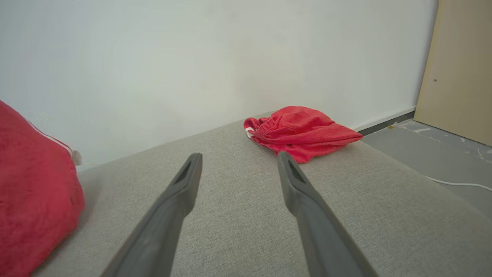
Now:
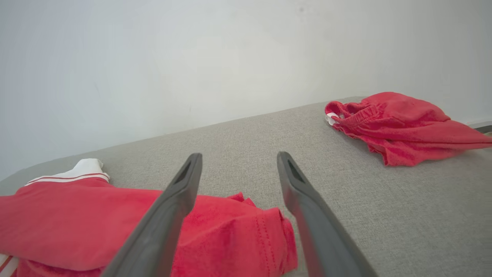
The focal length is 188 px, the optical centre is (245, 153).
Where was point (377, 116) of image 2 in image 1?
[274, 127]
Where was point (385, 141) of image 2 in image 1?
[285, 146]
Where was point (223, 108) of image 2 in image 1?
[160, 132]
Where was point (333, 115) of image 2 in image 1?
[249, 129]
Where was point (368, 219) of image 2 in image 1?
[270, 210]
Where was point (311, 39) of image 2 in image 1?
[234, 64]
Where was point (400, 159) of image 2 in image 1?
[296, 159]
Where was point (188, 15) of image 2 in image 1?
[112, 46]
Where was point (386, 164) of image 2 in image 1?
hidden
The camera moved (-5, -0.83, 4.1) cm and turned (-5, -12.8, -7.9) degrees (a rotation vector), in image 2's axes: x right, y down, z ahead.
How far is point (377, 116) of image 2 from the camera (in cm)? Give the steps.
Same point in image 1: (274, 127)
Lens distortion: small
Corrected for the turn = (274, 127) rotated by (5, 12.8, 7.9) degrees = (325, 115)
Shift in x = 325 - 377 = -52 px
Pixels from centre = 325 - 245 = 80 px
Depth = (focal length * move right - pixels from centre * move ahead) / shift = (188 * (-5) - 80 * 4.1) / (-52) = (-940 - 328) / (-52) = -1268 / (-52) = 24.4 cm
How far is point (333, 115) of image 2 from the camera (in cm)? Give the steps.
Same point in image 1: (249, 129)
Lens distortion: small
Corrected for the turn = (249, 129) rotated by (5, 12.8, 7.9) degrees = (297, 115)
Shift in x = 297 - 333 = -36 px
Pixels from centre = 297 - 245 = 52 px
Depth = (focal length * move right - pixels from centre * move ahead) / shift = (188 * (-5) - 52 * 4.1) / (-36) = (-940 - 213.2) / (-36) = -1153.2 / (-36) = 32.0 cm
